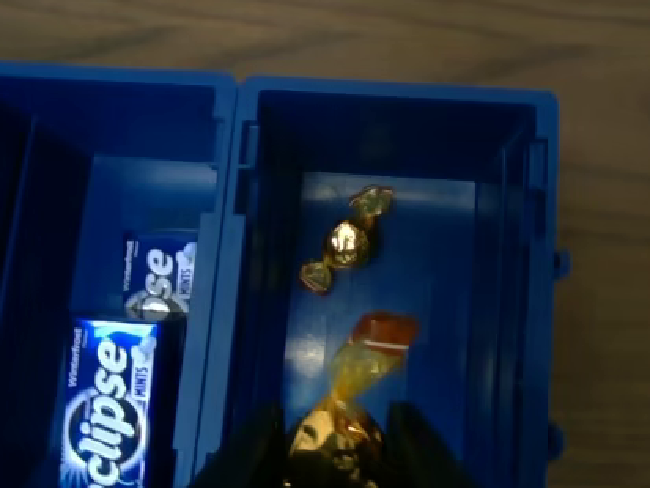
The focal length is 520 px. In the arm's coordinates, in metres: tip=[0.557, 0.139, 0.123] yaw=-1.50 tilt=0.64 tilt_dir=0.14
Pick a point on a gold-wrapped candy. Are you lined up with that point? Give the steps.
Gold-wrapped candy: at (348, 246)
Where the gripper would land if it went straight down: (345, 402)
Error right in the image ≈ -0.006 m
Error up in the image ≈ 0.048 m
Image right, in the arm's axes = (cos(yaw), sin(yaw)) = (cos(-1.50), sin(-1.50)) = (0.071, -0.997)
Image up, in the arm's axes = (-sin(yaw), cos(yaw)) = (0.997, 0.071)
Move = error right · image right + error up · image up = -0.006 · (0.071, -0.997) + 0.048 · (0.997, 0.071) = (0.047, 0.009) m
Target = tip + move = (0.557, 0.139) + (0.047, 0.009) = (0.604, 0.148) m
Distance to move = √(0.047² + 0.009²) = 0.048 m
Lined up (within 0.02 m)? 0.048 ≥ 0.02, so no
